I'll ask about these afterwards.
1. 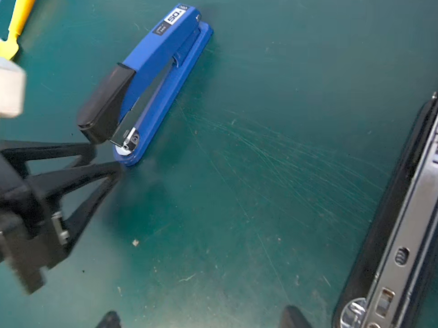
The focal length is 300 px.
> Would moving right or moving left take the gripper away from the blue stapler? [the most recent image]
right
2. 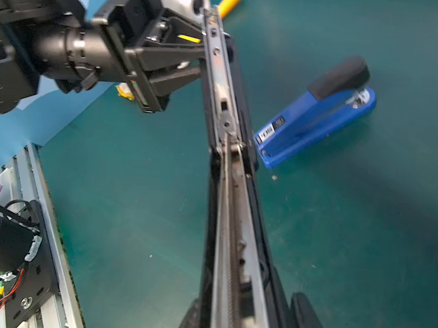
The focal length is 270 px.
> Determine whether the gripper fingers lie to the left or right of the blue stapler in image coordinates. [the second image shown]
left
